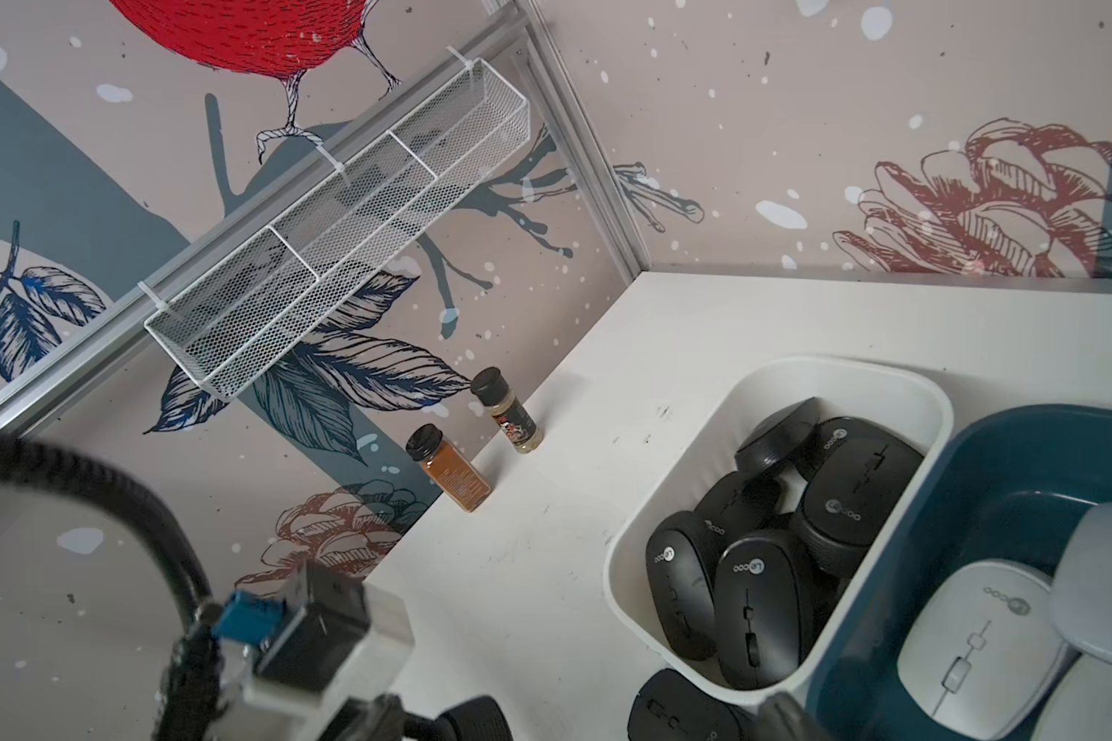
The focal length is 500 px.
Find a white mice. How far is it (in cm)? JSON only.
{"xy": [985, 656], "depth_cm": 25.6}
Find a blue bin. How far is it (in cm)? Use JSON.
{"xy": [1035, 463], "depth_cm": 30.0}
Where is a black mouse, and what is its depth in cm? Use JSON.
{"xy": [691, 736], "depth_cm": 30.2}
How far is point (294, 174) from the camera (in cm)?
50.6
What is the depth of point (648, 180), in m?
0.701
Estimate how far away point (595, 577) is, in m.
0.456
